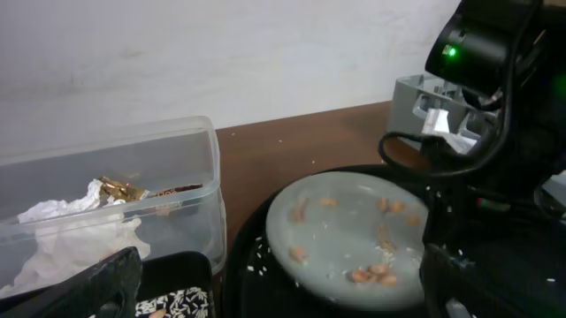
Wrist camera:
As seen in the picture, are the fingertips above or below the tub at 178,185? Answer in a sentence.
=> The fingertips appear below the tub at 178,185 in the picture.
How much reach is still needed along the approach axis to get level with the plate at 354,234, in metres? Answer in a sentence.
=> The plate at 354,234 lies ahead of the gripper tips, along the gripper axis, by 0.180 m.
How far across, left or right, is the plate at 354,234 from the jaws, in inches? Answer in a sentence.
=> The lateral move that lines the hand up with the plate at 354,234 is 3.1 in to the right.
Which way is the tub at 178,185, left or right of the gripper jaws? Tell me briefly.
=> The tub at 178,185 is positioned to the gripper's left.
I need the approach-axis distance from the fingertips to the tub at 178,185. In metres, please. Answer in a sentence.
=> For the fingertips to be even with the tub at 178,185, the arm must advance 0.299 m.
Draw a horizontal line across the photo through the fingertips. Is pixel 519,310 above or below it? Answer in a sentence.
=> Pixel 519,310 appears below the fingertips in the photo.
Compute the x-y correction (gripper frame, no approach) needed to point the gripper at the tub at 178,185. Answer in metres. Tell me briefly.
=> Shift 0.159 m to the left and 0.152 m down.
